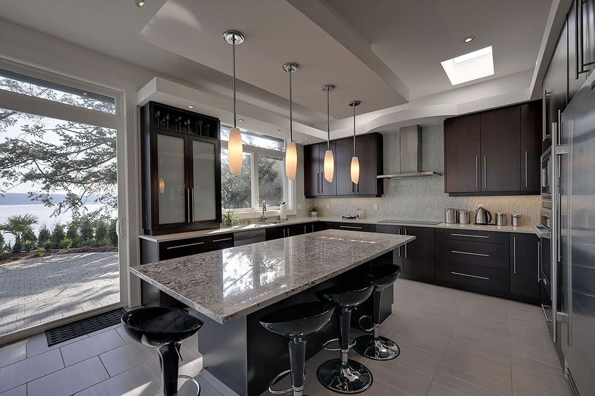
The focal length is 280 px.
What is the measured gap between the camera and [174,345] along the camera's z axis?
4.89ft

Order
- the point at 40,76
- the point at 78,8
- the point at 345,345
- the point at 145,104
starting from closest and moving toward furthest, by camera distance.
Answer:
the point at 345,345 → the point at 78,8 → the point at 40,76 → the point at 145,104

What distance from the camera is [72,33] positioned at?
2.71 meters

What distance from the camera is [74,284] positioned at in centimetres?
302

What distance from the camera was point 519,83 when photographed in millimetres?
3717

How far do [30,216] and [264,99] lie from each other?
10.5 ft

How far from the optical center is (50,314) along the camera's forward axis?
9.28ft

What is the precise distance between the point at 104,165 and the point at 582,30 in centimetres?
423

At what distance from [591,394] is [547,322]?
5.34 ft

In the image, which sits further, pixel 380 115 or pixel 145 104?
pixel 380 115

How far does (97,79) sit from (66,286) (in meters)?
2.25

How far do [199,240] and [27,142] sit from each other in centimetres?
191

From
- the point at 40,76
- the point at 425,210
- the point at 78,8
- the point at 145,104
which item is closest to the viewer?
the point at 78,8

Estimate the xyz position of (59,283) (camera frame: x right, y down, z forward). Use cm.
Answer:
(-249, 90, 292)

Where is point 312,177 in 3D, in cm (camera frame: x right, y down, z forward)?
(31, -43, 579)

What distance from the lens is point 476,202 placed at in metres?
4.21

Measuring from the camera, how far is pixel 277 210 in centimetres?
531

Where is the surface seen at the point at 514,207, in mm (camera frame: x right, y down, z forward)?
(3040, 130, 3908)

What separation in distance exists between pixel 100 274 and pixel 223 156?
2.26m

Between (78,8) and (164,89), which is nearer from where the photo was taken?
(78,8)

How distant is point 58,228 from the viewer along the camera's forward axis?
289 centimetres

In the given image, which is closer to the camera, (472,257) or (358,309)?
(358,309)

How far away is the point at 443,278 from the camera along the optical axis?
155 inches
